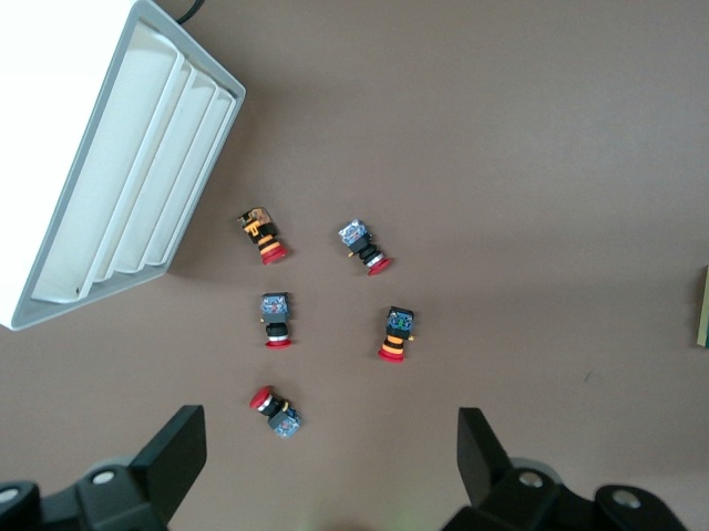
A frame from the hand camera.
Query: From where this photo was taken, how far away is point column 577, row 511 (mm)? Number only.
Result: 100
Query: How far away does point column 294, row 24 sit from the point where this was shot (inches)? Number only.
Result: 22
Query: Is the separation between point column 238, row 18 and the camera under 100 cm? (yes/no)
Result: yes
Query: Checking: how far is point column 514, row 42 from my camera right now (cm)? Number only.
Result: 57
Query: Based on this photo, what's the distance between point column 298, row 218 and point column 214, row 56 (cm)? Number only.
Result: 24
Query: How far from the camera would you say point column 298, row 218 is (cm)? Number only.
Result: 61
